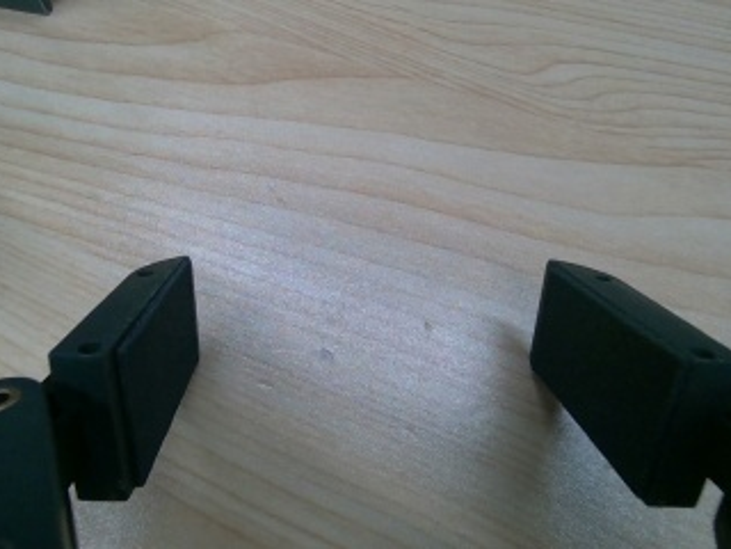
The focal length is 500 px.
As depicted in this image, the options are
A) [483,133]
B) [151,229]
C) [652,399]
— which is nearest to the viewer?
[652,399]

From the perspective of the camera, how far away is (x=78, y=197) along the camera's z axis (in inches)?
4.63

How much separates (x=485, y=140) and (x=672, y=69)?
67mm

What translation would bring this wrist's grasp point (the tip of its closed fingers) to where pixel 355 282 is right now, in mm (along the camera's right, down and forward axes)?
(-2, -5, 1)

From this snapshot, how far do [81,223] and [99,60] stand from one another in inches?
2.30

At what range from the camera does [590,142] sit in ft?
0.46

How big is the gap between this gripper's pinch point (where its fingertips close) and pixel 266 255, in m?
0.03

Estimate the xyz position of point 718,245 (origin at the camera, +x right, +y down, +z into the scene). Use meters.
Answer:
(0.085, -0.007, 0.127)

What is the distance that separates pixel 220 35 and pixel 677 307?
5.67 inches

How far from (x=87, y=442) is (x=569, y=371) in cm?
7.3

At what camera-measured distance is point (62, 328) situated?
0.335 ft

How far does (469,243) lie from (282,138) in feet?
0.18

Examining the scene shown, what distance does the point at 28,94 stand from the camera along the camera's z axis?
0.13 meters

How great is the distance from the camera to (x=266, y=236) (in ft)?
0.38

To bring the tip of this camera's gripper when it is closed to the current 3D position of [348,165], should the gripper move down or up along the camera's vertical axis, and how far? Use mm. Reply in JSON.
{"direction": "up", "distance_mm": 35}

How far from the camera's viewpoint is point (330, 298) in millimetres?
111

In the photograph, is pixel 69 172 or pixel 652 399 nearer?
pixel 652 399

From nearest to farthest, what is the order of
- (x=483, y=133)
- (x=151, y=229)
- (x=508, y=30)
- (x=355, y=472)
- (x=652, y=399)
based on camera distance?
1. (x=652, y=399)
2. (x=355, y=472)
3. (x=151, y=229)
4. (x=483, y=133)
5. (x=508, y=30)

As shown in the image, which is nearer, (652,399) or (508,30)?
(652,399)

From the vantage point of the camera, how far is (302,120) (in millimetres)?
135

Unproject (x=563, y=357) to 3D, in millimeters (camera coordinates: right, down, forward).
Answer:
(33, 14, 86)

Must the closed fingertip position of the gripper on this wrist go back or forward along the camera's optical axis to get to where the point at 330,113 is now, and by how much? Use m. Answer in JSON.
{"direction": "forward", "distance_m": 0.024}

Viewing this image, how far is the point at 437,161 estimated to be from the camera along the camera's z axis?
0.13 metres

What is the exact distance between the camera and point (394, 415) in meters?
0.10

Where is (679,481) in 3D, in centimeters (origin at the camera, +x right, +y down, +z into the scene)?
(4.2, 2.8, 6.9)

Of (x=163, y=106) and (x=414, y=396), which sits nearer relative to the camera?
(x=414, y=396)
